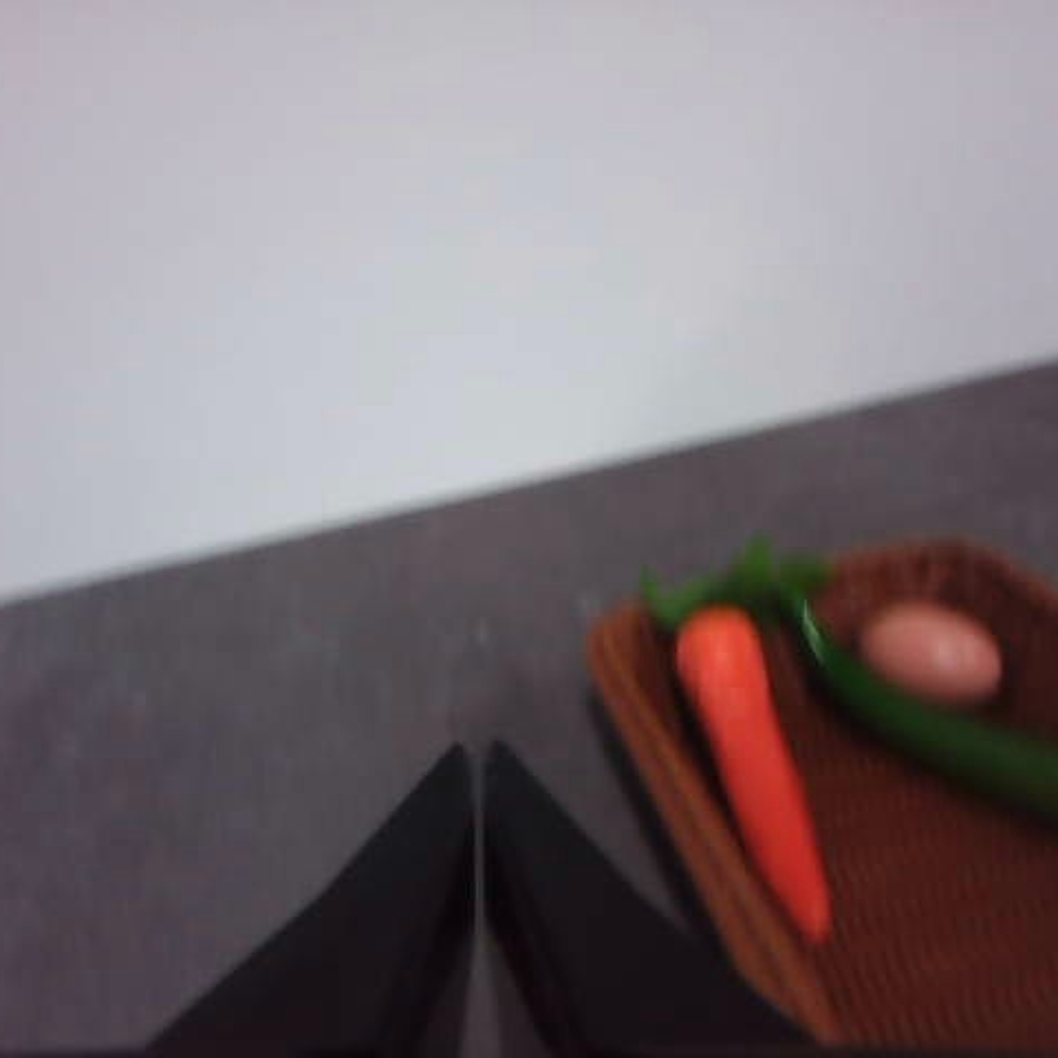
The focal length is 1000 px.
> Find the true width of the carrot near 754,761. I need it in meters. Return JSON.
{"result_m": 0.028}
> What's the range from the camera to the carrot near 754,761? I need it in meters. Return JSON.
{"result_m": 0.385}
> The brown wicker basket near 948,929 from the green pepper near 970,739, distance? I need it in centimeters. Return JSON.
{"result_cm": 7.6}
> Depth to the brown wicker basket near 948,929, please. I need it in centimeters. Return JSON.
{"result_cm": 34.8}
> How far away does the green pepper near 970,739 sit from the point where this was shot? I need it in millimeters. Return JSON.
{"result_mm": 389}
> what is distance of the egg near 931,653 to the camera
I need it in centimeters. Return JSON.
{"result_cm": 42.9}
